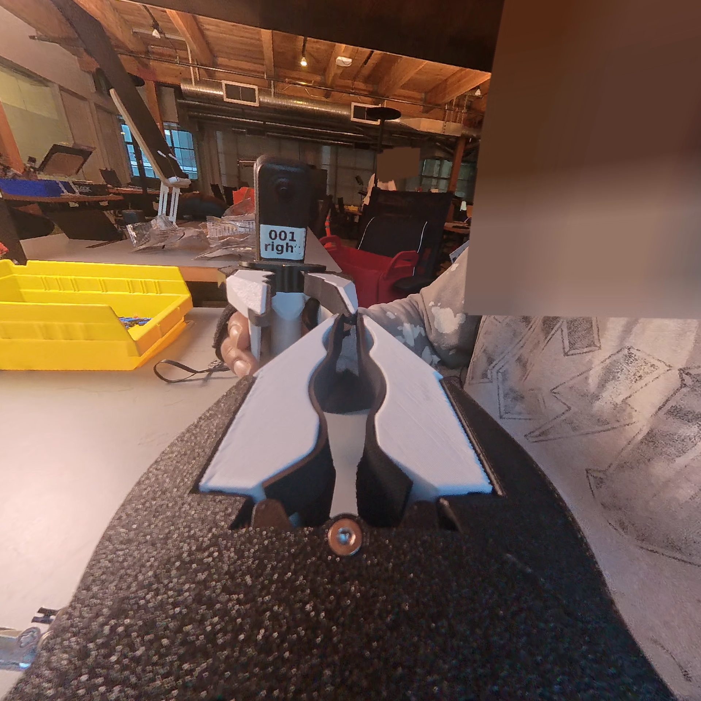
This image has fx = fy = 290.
For this image, determine the depth of the grey table at <95, 436>.
a) 0.15 m
b) 0.31 m
c) 0.63 m
d) 1.28 m
b

For this image, determine the depth of the surface at <417, 26>.
a) 4.92 m
b) 1.99 m
c) 3.13 m
c

For this image, determine the depth of the surface at <5, 162>.
a) 2.82 m
b) 1.40 m
c) 0.69 m
a

For this image, determine the depth of the surface at <19, 101>.
a) 2.12 m
b) 3.86 m
c) 1.16 m
b

For this image, determine the depth of the surface at <331, 44>.
a) 4.89 m
b) 3.19 m
a

For this image, determine the depth of the surface at <278, 199>.
a) 0.14 m
b) 0.24 m
b

Looking at this photo, what's the depth of the surface at <326, 460>?
a) 0.08 m
b) 0.13 m
a

If I drew a straight line from the grey table at <95, 436> to the surface at <326, 460>, how long would it be?
a) 0.36 m
b) 0.17 m
a

